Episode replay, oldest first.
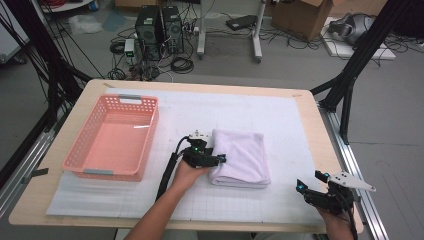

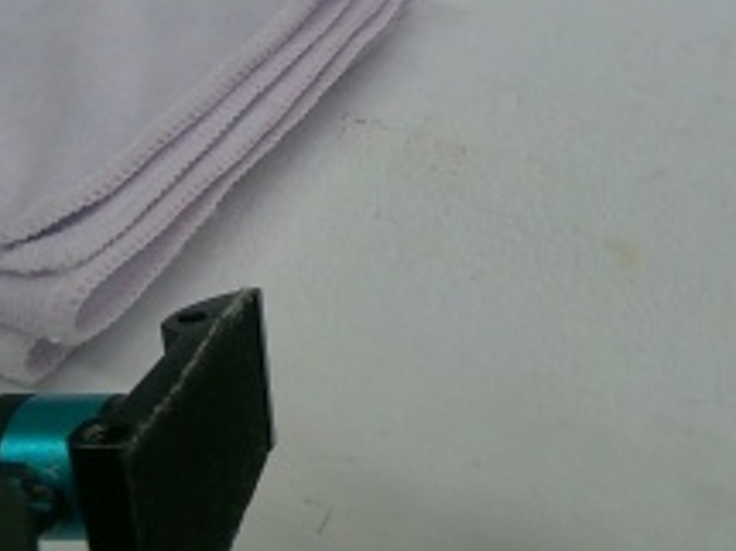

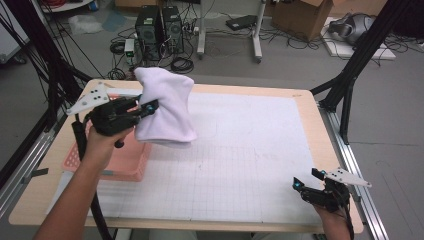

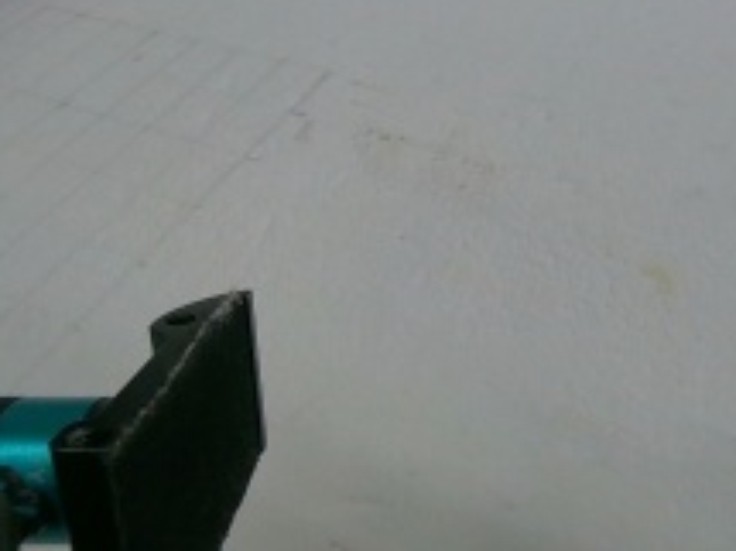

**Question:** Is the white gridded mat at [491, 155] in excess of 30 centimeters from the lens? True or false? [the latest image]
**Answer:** false

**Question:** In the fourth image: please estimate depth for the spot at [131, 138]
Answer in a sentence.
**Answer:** From the look of it, the spot at [131, 138] is 24.4 centimeters from the camera.

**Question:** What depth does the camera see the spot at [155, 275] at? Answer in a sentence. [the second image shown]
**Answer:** The camera is separated from the spot at [155, 275] by 18.8 centimeters.

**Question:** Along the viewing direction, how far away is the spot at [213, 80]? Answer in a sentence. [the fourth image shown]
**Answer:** The camera sees the spot at [213, 80] at a depth of 26.1 centimeters.

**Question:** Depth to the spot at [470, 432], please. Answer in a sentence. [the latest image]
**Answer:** From the look of it, the spot at [470, 432] is 15.4 centimeters from the camera.

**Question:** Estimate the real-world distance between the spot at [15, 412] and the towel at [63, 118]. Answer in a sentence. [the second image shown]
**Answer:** The distance of the spot at [15, 412] from the towel at [63, 118] is about 14.1 centimeters.

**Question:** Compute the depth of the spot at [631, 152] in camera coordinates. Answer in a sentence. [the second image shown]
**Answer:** The z-distance from the camera to the spot at [631, 152] is 20.9 centimeters.

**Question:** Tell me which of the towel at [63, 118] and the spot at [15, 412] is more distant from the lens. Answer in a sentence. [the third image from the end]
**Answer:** Of the pair the towel at [63, 118] and the spot at [15, 412], the one farther out is the towel at [63, 118].

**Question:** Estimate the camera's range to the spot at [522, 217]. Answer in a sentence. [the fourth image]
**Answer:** The range from the camera to the spot at [522, 217] is 19.5 centimeters.

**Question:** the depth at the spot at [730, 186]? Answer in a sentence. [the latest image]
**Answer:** The picture puts the spot at [730, 186] at a depth of 19.2 centimeters.

